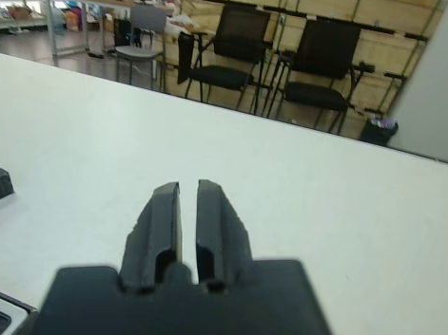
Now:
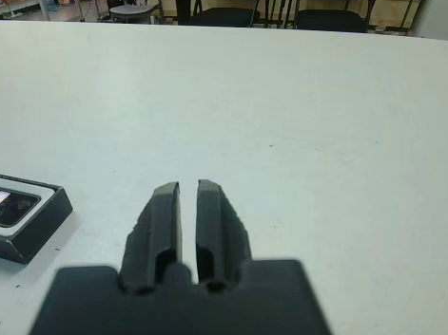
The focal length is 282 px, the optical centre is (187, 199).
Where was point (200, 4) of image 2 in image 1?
[200, 59]
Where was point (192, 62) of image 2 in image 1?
[185, 144]
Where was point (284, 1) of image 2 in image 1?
[277, 71]
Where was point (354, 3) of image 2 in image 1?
[338, 83]
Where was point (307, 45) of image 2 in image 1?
[292, 142]
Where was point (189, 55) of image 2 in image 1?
[183, 135]
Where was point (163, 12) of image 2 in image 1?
[165, 59]
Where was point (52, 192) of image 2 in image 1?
[21, 316]
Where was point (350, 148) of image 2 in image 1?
[320, 280]
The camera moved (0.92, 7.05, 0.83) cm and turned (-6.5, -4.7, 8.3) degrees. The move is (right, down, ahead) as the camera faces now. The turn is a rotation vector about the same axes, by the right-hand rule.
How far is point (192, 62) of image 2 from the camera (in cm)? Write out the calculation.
Same point in image 1: (185, 144)
Lens distortion: small
Corrected for the turn = (185, 144) rotated by (6.5, 4.7, -8.3) degrees = (198, 109)
Parallax in y = 109 - 62 = 47 px
Pixels from centre = 109 - 199 = -90 px
Depth = (focal length * move down - pixels from centre * move ahead) / parallax = (282 * 7.05 - (-90) * 0.83) / 47 = (1988.1 - (-74.7)) / 47 = 2062.8 / 47 = 43.9 cm
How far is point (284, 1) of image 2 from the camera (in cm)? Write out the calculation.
Same point in image 1: (277, 71)
Lens distortion: small
Corrected for the turn = (277, 71) rotated by (6.5, 4.7, -8.3) degrees = (286, 11)
Parallax in y = 11 - 1 = 10 px
Pixels from centre = 11 - 199 = -188 px
Depth = (focal length * move down - pixels from centre * move ahead) / parallax = (282 * 7.05 - (-188) * 0.83) / 10 = (1988.1 - (-156.04)) / 10 = 2144.14 / 10 = 214.4 cm
